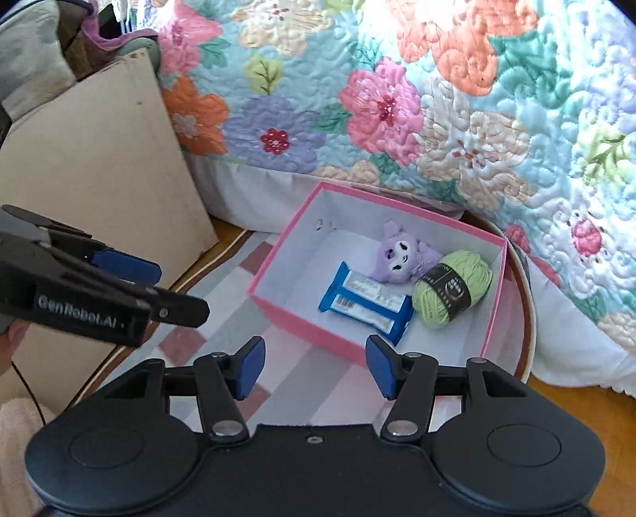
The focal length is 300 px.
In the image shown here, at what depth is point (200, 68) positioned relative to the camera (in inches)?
13.28

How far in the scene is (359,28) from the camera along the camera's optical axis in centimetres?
29.8

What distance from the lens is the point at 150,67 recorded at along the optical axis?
0.28 metres

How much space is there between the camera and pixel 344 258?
479 mm

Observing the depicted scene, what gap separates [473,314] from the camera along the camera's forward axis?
0.39 metres

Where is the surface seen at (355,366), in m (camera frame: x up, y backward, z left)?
(-0.128, -0.392, -0.053)

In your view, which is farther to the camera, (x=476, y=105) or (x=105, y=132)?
(x=105, y=132)

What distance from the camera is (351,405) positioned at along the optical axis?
0.36 meters

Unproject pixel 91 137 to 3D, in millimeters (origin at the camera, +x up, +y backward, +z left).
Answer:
(172, -263, 287)

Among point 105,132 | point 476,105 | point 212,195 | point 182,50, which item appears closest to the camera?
point 476,105

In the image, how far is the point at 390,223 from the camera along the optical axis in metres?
0.42

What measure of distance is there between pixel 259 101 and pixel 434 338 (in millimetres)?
426

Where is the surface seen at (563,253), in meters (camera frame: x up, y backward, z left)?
(0.022, -0.239, -0.267)

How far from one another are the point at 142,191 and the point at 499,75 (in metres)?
0.46

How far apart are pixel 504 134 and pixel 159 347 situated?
0.54 meters

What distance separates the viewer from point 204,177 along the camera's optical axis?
0.52 meters

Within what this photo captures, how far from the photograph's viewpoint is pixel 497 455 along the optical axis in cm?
4.3

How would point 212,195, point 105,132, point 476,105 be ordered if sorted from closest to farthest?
point 476,105, point 105,132, point 212,195

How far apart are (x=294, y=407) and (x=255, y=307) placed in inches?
6.75

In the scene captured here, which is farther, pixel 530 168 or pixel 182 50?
pixel 182 50

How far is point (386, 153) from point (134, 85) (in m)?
0.37

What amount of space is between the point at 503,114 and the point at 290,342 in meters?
0.39

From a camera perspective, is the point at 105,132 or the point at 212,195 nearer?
the point at 105,132
